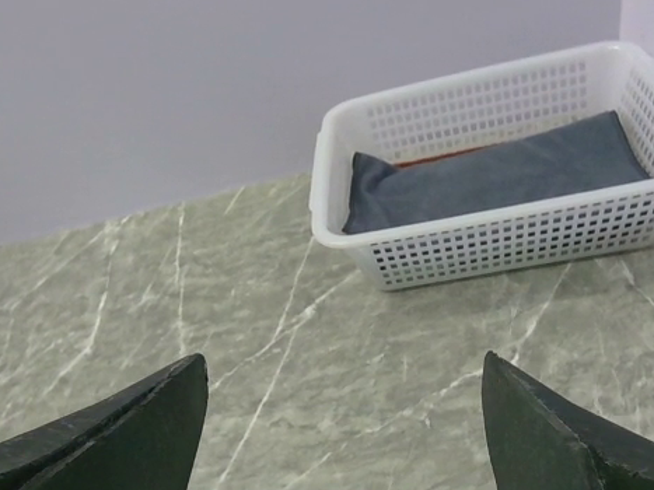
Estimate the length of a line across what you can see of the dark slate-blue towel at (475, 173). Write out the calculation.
Real size ~ 28.6 cm
Endpoints: (350, 194), (629, 148)
Size in the image = sqrt((629 - 350)**2 + (194 - 148)**2) = 283 px
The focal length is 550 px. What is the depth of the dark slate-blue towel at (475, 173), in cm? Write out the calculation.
Distance from the camera = focal length * real size / size in the image = 550 * 28.6 / 283 = 55.6 cm
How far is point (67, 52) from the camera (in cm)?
65.1
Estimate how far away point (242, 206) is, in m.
0.744
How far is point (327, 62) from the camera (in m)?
0.667
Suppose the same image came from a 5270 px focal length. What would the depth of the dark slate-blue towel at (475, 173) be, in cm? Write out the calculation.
Distance from the camera = focal length * real size / size in the image = 5270 * 28.6 / 283 = 532.6 cm
